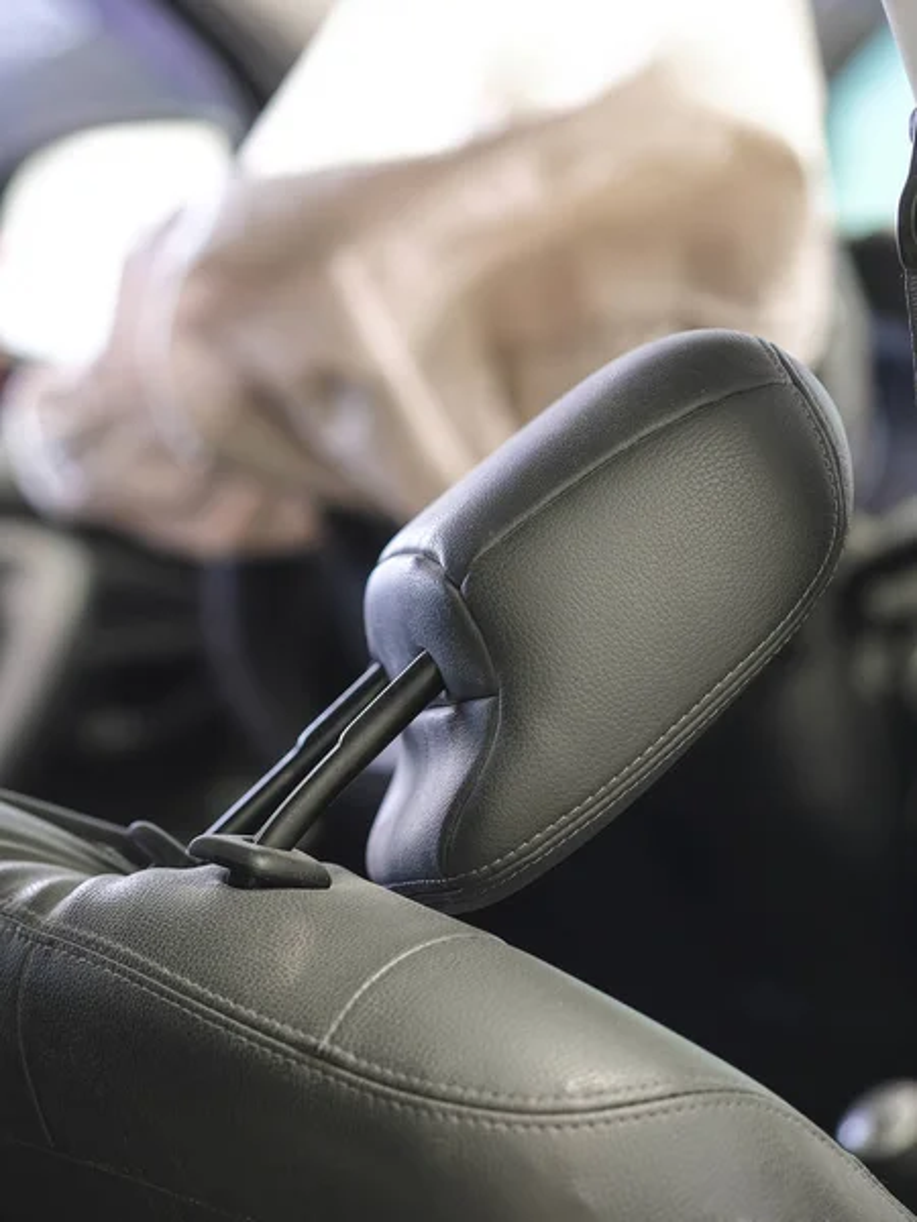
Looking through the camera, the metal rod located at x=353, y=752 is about 0.839 meters away.
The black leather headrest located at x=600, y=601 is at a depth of 0.810 meters.
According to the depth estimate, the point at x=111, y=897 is 0.801 meters from the camera.
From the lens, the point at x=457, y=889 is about 0.819 meters away.
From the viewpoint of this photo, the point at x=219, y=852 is 0.803 meters away.
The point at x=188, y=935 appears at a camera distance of 0.777 meters.
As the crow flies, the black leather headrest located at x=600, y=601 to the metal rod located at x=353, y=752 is 0.093 meters.
